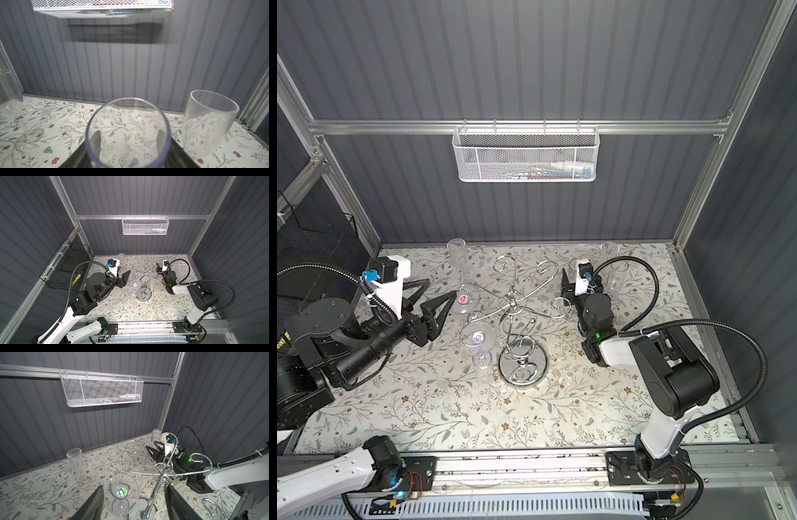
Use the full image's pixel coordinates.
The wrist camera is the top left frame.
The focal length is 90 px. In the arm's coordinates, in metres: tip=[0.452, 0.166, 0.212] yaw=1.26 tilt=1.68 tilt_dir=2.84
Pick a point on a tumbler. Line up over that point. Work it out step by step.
Tumbler: pixel (209, 123)
Spot straight below the gripper: (128, 146)
Error right in the image ≈ 0.106 m
Error up in the image ≈ 0.026 m
Image right, in the arm's axes = (cos(yaw), sin(yaw)) = (cos(1.26), sin(1.26)) = (0.306, 0.952)
Image up, in the arm's axes = (-sin(yaw), cos(yaw)) = (-0.952, 0.306)
Move = error right * image right + error up * image up = 0.106 * (0.306, 0.952) + 0.026 * (-0.952, 0.306) = (0.008, 0.109) m
Target = tip + move = (0.452, 0.166) + (0.008, 0.109) = (0.460, 0.275) m
Length of the move = sqrt(0.008^2 + 0.109^2) = 0.109 m
Lined up already (within 0.02 m)? 0.109 >= 0.02, so no
